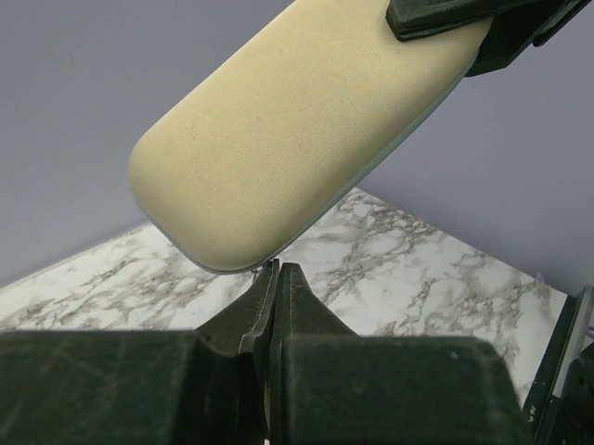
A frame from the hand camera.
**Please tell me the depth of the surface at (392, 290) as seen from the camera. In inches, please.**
Roughly 26.0 inches from the viewpoint.

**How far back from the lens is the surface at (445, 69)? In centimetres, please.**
Somewhere near 14.6 centimetres.

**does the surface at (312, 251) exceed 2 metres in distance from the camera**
Nope

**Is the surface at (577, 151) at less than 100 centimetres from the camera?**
Yep

